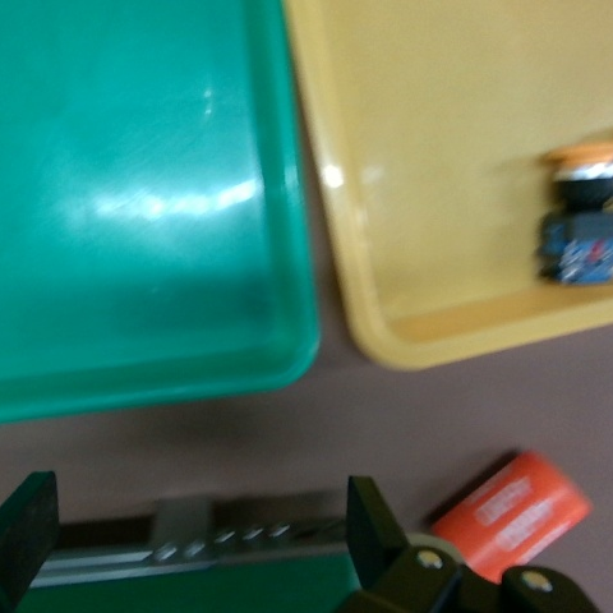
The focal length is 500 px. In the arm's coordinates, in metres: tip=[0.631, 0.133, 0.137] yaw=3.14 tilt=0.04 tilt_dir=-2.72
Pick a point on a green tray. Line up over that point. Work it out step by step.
Green tray: at (64, 179)
Where the gripper would land: (211, 392)
Offset right in the picture ~ -0.082 m
Offset up in the picture ~ 0.123 m
Picture right, in the arm's axes = (cos(yaw), sin(yaw)) = (cos(3.14), sin(3.14)) = (-1.000, 0.002)
Picture up, in the arm's axes = (-sin(yaw), cos(yaw)) = (-0.002, -1.000)
Move = offset right * picture right + offset up * picture up = -0.082 * (-1.000, 0.002) + 0.123 * (-0.002, -1.000) = (0.082, -0.123) m
Target = tip + move = (0.631, 0.133) + (0.082, -0.123) = (0.713, 0.010) m
Distance to move = sqrt(0.082**2 + (-0.123)**2) = 0.148 m
Lined up to begin with (within 0.02 m)? 0.148 >= 0.02, so no
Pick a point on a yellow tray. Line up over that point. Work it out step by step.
Yellow tray: at (438, 101)
Where the gripper would land: (211, 392)
Offset right in the picture ~ 0.136 m
Offset up in the picture ~ 0.165 m
Picture right, in the arm's axes = (cos(yaw), sin(yaw)) = (cos(3.14), sin(3.14)) = (-1.000, 0.002)
Picture up, in the arm's axes = (-sin(yaw), cos(yaw)) = (-0.002, -1.000)
Move = offset right * picture right + offset up * picture up = 0.136 * (-1.000, 0.002) + 0.165 * (-0.002, -1.000) = (-0.136, -0.165) m
Target = tip + move = (0.631, 0.133) + (-0.136, -0.165) = (0.495, -0.032) m
Distance to move = sqrt((-0.136)**2 + (-0.165)**2) = 0.214 m
Lined up to begin with (within 0.02 m)? 0.214 >= 0.02, so no
